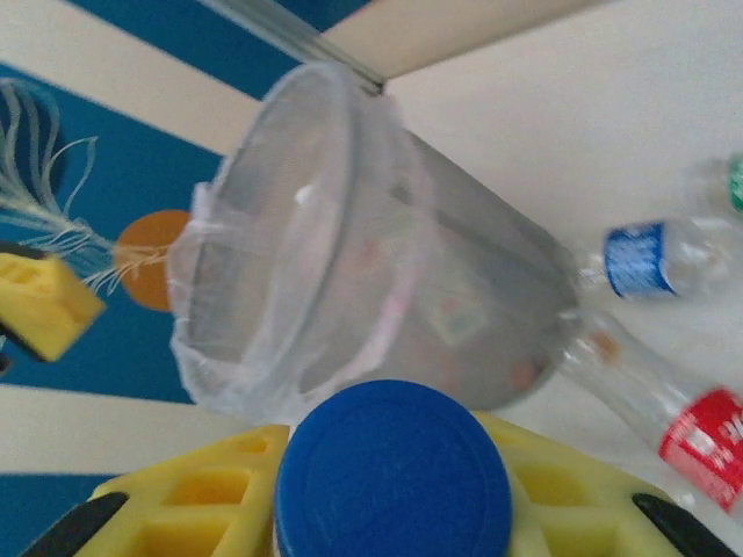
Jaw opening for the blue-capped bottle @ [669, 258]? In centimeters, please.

about 5.6 cm

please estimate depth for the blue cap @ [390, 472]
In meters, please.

about 0.058 m

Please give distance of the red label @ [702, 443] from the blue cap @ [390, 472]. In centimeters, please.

about 29.7 cm

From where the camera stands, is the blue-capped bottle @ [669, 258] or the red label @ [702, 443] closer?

the red label

